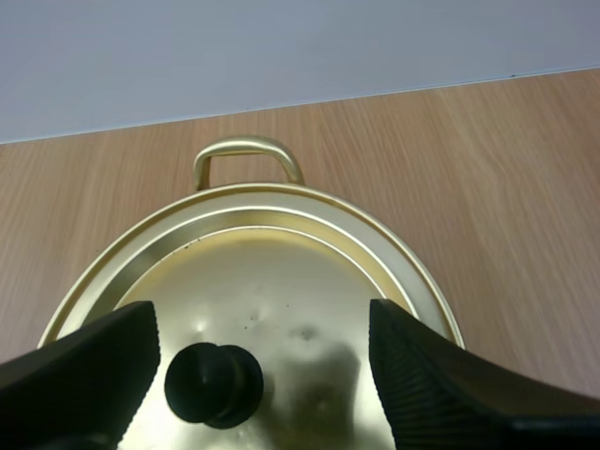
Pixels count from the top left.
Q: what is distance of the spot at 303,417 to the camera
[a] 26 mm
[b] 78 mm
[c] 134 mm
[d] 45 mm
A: c
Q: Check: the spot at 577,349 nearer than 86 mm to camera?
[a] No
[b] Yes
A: a
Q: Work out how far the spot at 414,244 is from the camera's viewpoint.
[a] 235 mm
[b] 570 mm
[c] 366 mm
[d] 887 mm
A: a
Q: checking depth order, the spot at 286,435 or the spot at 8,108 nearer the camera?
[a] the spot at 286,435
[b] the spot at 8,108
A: a
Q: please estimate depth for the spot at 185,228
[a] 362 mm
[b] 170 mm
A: b
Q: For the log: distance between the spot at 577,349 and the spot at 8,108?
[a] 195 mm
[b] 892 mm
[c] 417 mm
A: c
